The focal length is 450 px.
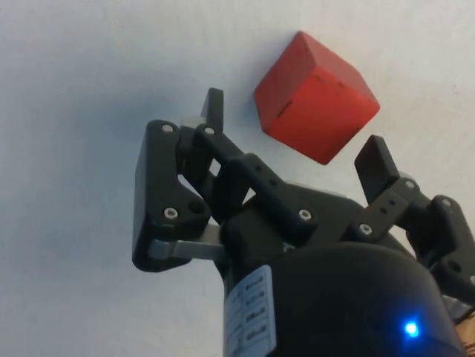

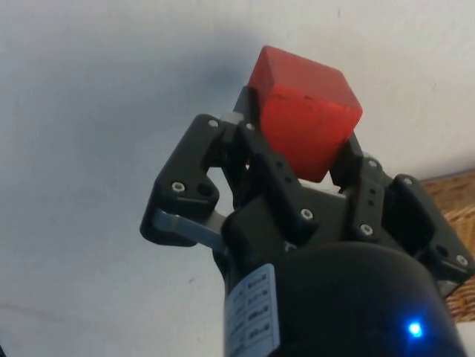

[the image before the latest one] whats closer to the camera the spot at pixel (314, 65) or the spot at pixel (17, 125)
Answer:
The spot at pixel (314, 65)
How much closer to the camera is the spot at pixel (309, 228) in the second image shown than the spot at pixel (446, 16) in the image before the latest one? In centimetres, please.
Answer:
13.5 centimetres
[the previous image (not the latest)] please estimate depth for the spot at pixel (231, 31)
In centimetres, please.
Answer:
Roughly 27.1 centimetres
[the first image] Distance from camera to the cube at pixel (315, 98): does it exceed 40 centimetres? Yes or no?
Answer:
No
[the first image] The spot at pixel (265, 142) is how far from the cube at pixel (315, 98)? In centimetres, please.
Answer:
Roughly 8.4 centimetres
